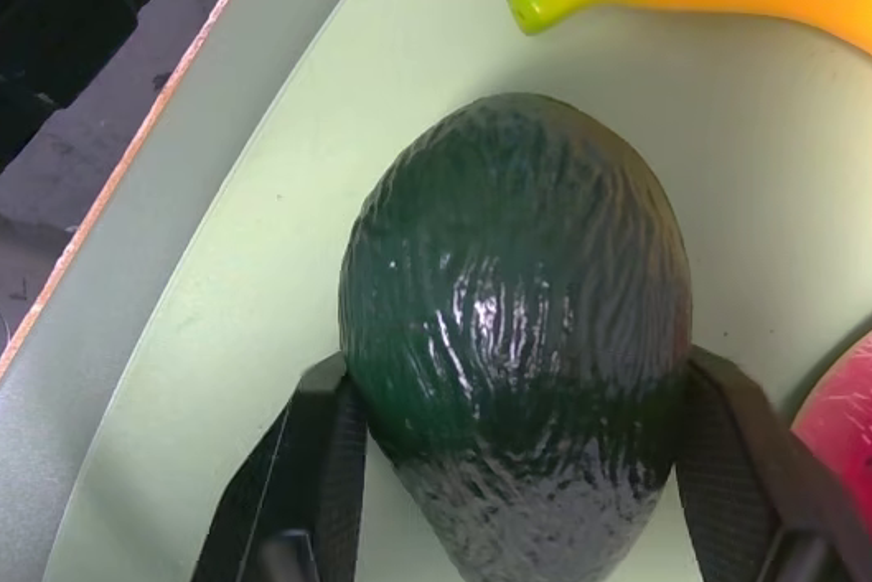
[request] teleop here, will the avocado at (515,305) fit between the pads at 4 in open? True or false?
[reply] true
